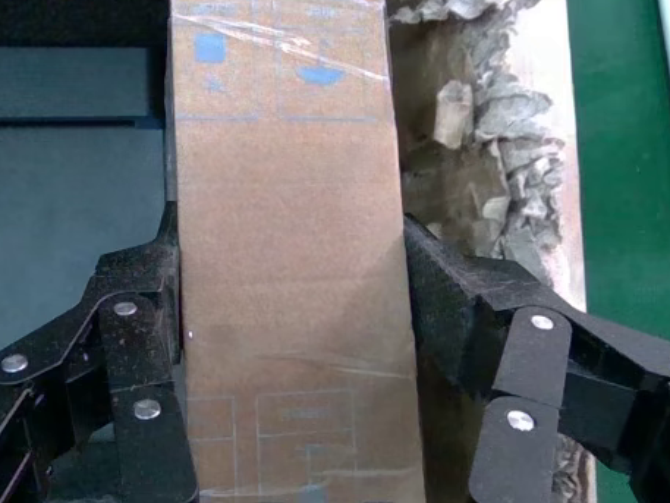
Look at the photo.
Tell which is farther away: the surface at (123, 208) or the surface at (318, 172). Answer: the surface at (123, 208)
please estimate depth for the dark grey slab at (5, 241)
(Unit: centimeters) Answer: ~34.0cm
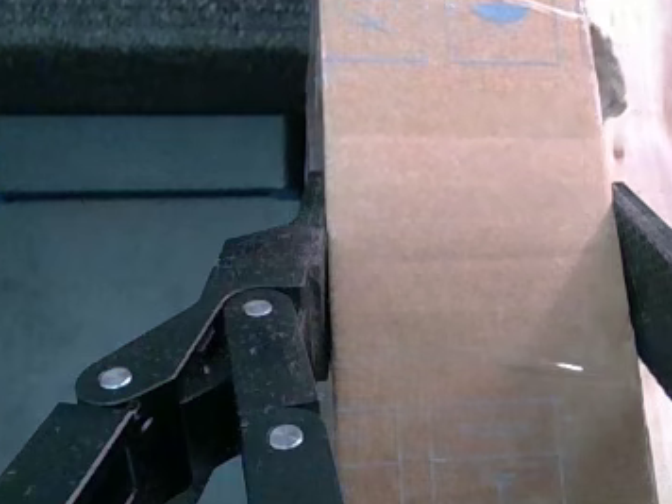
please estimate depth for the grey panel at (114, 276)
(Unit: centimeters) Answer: ~44.9cm
